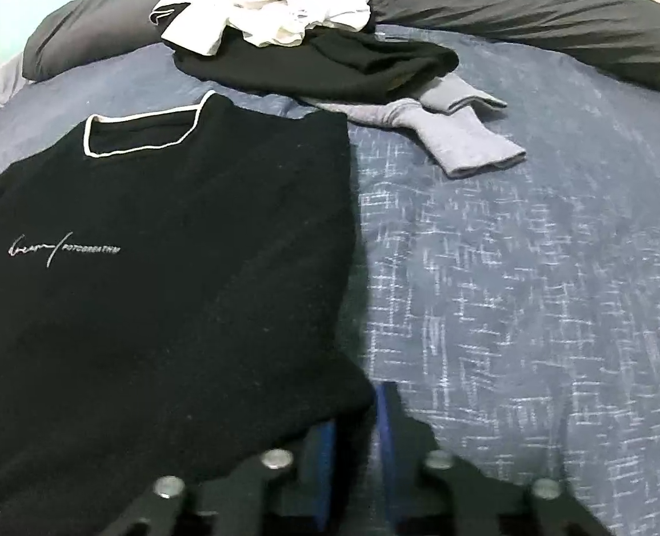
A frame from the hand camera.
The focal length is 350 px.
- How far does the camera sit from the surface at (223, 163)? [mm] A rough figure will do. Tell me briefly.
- 210 mm or so.
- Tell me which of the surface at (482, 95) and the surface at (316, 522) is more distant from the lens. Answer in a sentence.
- The surface at (482, 95) is the more distant one.
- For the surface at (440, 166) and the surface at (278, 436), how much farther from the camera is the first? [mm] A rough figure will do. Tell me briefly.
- Around 127 mm deeper.
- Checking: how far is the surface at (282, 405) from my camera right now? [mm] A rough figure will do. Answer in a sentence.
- It's roughly 106 mm from the lens.
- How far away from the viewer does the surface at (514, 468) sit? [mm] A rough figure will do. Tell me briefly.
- About 108 mm from the camera.
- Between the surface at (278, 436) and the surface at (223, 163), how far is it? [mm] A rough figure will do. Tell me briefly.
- Around 171 mm, point to point.
